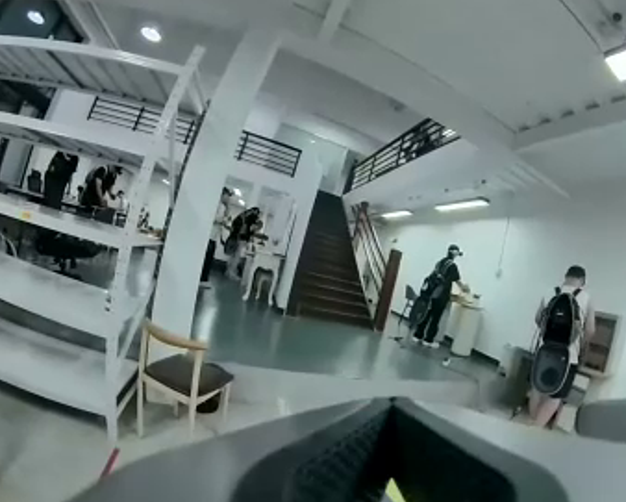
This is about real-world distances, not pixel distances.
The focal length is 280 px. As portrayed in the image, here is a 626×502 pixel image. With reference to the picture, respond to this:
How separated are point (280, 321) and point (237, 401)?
1.40m

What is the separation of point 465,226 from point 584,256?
2.15 metres

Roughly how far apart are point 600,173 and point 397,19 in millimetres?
2702

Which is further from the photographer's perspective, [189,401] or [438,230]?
[438,230]

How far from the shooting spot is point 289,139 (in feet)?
22.34

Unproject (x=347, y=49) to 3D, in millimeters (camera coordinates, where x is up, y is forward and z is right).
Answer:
(1529, 1863, 186)

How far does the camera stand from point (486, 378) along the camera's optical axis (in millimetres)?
2429

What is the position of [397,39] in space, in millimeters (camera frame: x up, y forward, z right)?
(1619, 1772, 549)

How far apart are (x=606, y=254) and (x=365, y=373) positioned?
9.280ft

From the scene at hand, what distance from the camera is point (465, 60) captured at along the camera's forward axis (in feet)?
5.49

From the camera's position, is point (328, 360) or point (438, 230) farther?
point (438, 230)

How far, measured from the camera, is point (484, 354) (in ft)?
10.50

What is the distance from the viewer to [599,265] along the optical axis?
1964 millimetres

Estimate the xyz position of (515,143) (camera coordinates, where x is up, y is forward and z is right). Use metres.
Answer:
(1.097, 2.144, 1.902)

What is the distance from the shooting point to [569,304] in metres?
1.68

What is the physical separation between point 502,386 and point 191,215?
3.35m

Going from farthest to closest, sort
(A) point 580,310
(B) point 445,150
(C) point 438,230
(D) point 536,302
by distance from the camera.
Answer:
(C) point 438,230
(B) point 445,150
(D) point 536,302
(A) point 580,310

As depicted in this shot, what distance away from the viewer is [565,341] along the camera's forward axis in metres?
1.67

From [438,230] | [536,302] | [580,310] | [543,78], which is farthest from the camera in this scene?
[438,230]

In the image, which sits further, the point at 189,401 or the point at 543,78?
the point at 543,78

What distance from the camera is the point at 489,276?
3477 millimetres

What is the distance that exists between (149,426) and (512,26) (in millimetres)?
3261

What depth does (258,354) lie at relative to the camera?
215.9 cm
